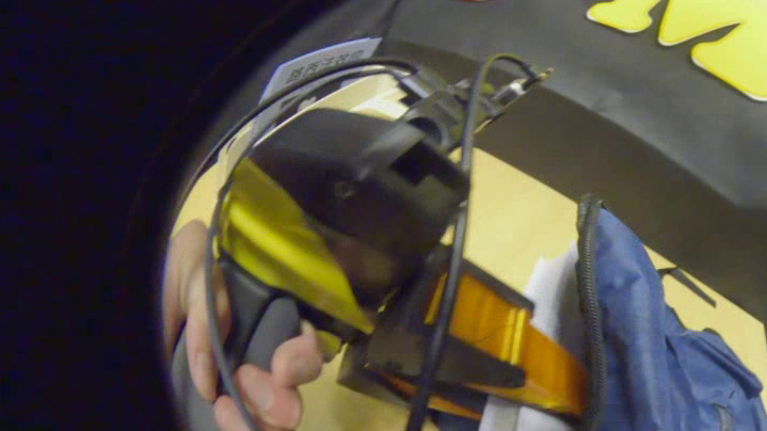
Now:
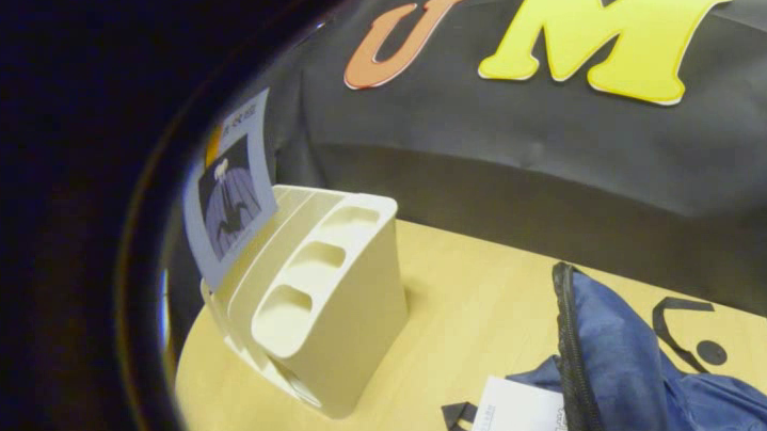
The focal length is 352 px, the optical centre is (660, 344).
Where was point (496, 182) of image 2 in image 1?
[559, 118]
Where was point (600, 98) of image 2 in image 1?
[695, 72]
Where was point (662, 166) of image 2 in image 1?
[728, 152]
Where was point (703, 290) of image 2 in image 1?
[714, 280]
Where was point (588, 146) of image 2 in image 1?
[666, 111]
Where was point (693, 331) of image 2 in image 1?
[696, 317]
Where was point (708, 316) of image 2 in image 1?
[711, 308]
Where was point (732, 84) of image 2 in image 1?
out of view
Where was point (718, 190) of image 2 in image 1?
out of view
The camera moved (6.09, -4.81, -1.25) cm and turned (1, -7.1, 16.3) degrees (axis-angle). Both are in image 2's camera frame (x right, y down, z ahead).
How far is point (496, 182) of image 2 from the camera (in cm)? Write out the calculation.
Match in image 1: (559, 118)
Lens distortion: too large to triangulate
Depth ≈ 50.8 cm
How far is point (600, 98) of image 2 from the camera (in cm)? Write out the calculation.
Match in image 1: (695, 72)
Lens distortion: too large to triangulate
Depth ≈ 39.9 cm
